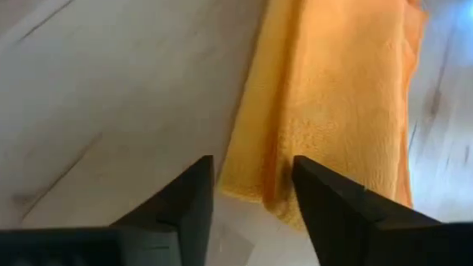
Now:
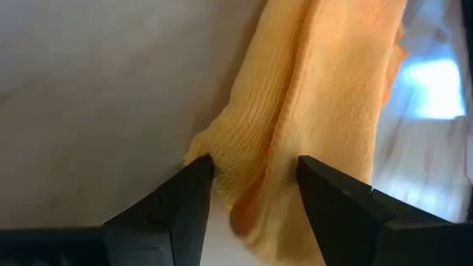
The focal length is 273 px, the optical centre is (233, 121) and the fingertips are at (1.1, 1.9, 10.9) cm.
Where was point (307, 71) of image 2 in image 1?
[303, 65]
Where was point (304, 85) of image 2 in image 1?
[302, 77]
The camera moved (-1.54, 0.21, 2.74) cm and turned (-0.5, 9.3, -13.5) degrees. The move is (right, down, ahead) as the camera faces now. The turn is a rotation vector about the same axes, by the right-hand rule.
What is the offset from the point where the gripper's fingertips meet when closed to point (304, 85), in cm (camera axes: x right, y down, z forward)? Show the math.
Same point in image 1: (302, 77)
Lens distortion: small
Without the rotation = (302, 77) rotated by (0.5, -9.3, 13.5) degrees = (265, 88)
Parallax in x = 265 − 304 = -39 px
Pixels from centre = 265 − 233 = 32 px
Depth = (focal length × move right − pixels from centre × move ahead) / parallax = (273 × (-1.54) − 32 × 2.74) / (-39) = (-420.42 − 87.68) / (-39) = -508.1 / (-39) = 13.0 cm
Right of the camera = (x − centre x) × depth / focal length = (304 − 233) × 13.0 / 273 = 3.4 cm
Down from the camera = (y − centre y) × depth / focal length = (85 − 121) × 13.0 / 273 = -1.7 cm
Offset = (right, down, depth) − fingertips = (3.4, -1.7, 13.0) − (1.1, 1.9, 10.9) = (2.3, -3.6, 2.1) cm
Would closing now pinch that exact spot? no
